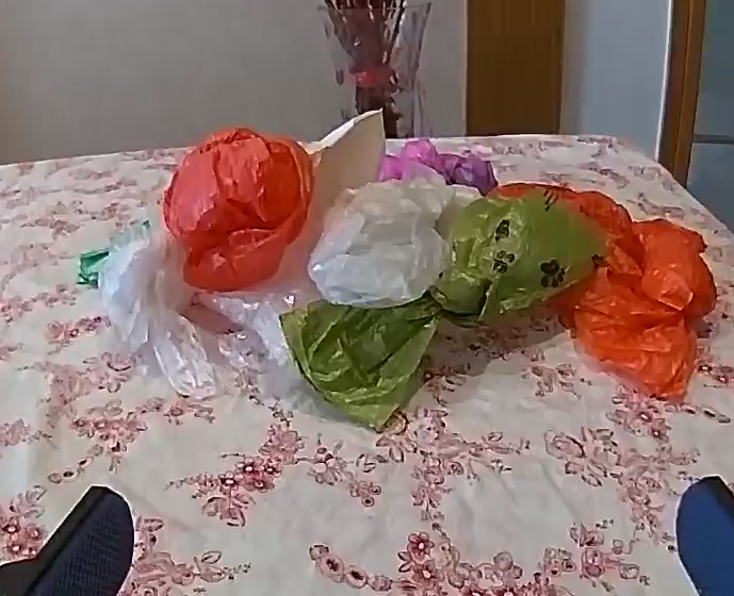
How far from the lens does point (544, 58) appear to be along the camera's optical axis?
1.008 metres

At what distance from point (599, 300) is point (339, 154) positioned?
6.81 inches

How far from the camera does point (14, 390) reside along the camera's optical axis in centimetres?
31.7

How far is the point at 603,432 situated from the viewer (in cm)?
27.8

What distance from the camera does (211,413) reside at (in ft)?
0.987

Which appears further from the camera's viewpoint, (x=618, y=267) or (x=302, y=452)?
(x=618, y=267)

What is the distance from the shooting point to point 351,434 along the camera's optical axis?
0.935 feet

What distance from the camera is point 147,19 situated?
39.76 inches

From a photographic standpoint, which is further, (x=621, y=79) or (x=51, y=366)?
(x=621, y=79)

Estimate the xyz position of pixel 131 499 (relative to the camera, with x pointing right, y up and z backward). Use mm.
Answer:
(-99, -83, -252)

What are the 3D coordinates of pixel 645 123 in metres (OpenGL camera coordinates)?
(0.493, 0.313, -1.071)

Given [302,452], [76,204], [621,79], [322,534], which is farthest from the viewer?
[621,79]

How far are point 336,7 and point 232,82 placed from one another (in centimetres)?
41.1

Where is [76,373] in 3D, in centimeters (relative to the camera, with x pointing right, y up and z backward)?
(-15.9, -4.0, -33.2)

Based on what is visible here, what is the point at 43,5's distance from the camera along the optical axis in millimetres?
990

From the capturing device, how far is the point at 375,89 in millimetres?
762

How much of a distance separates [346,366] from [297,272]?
0.058 meters

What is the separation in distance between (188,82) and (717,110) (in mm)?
1160

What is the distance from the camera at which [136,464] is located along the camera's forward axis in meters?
0.270

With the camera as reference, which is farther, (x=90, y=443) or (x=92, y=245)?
(x=92, y=245)

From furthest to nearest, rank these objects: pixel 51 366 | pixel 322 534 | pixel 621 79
pixel 621 79 → pixel 51 366 → pixel 322 534

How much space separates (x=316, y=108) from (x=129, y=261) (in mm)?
813

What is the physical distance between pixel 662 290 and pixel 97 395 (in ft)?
1.001
